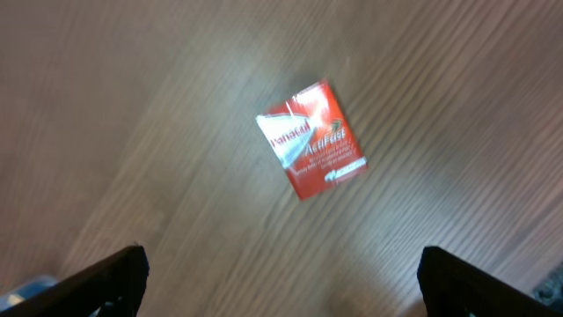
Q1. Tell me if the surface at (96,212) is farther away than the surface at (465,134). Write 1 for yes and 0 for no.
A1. 1

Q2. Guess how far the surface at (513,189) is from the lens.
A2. 27.4 cm

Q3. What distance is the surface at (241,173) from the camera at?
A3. 29.9 cm

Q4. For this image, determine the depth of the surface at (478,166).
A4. 27.4 cm

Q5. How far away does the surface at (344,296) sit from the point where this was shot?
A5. 31.2 cm

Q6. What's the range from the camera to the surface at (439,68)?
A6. 26.3 cm

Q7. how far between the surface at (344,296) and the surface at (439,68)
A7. 25.2 cm

